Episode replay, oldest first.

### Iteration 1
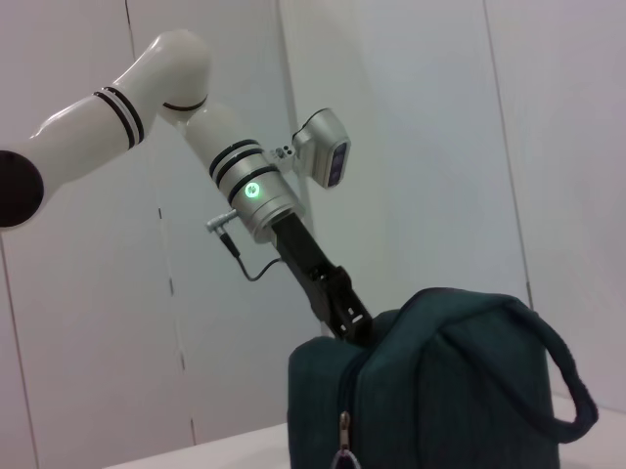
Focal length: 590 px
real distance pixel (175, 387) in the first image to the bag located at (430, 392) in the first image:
1.4 m.
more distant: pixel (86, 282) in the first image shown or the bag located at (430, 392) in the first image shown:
Pixel (86, 282) in the first image shown.

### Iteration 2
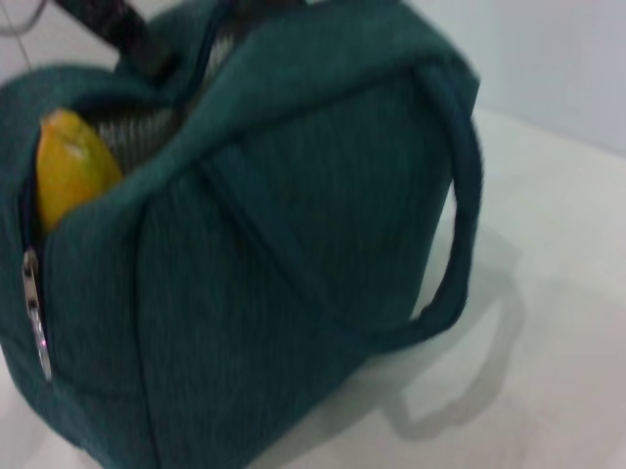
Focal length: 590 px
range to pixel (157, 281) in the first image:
1.6 m.
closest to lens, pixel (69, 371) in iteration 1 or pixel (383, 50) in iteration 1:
Pixel (383, 50) in iteration 1.
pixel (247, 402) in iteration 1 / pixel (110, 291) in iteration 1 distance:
0.5 m.
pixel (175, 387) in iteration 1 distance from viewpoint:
1.6 m.
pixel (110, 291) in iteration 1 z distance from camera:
1.5 m.
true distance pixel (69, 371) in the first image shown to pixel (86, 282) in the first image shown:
0.2 m.
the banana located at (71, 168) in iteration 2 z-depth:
0.2 m.
